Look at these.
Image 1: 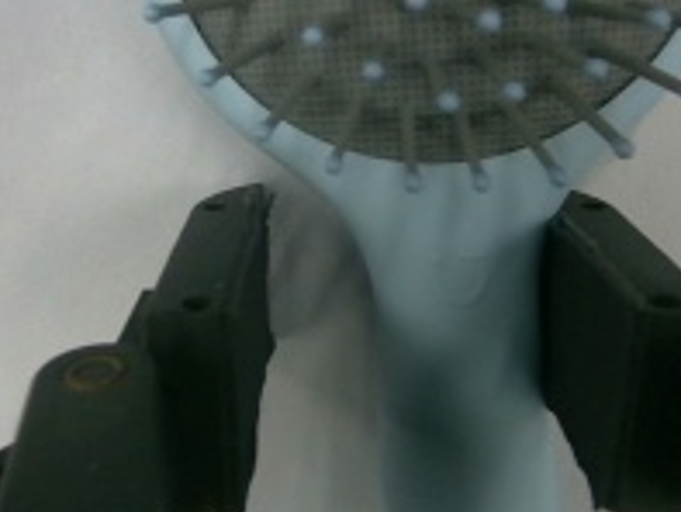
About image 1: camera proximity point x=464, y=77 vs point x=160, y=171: point x=464, y=77
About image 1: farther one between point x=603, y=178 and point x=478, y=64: point x=603, y=178
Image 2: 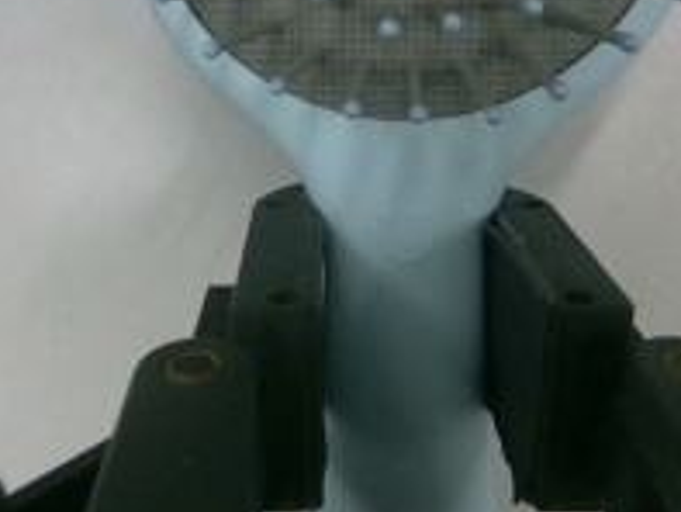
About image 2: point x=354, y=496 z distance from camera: 9.3cm
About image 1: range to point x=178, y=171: 11.3cm
